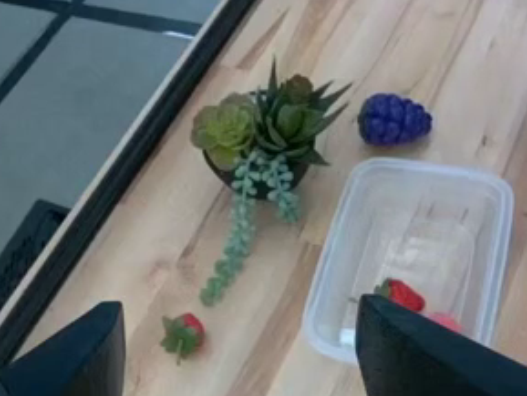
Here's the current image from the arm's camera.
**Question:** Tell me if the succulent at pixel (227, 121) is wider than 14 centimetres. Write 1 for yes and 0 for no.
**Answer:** 0

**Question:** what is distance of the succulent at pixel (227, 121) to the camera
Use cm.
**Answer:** Around 51.3 centimetres.

